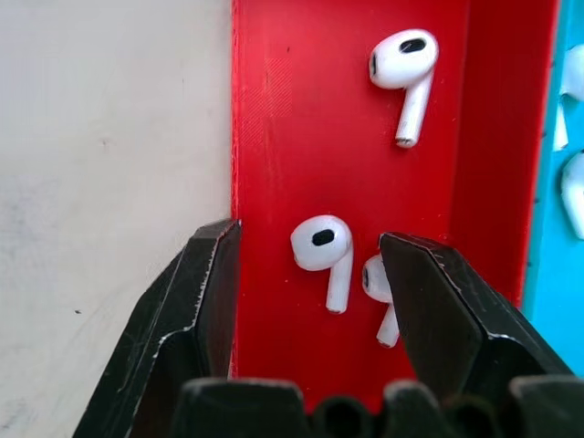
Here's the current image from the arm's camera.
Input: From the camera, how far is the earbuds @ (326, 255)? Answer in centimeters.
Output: 10.6cm
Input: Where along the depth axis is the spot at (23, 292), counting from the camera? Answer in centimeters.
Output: 10.6cm
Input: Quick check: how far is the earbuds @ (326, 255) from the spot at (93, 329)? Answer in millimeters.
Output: 75mm
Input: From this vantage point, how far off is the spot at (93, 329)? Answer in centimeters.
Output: 11.0cm
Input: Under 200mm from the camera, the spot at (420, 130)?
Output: Yep
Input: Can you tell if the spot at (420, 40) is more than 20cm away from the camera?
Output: Nope
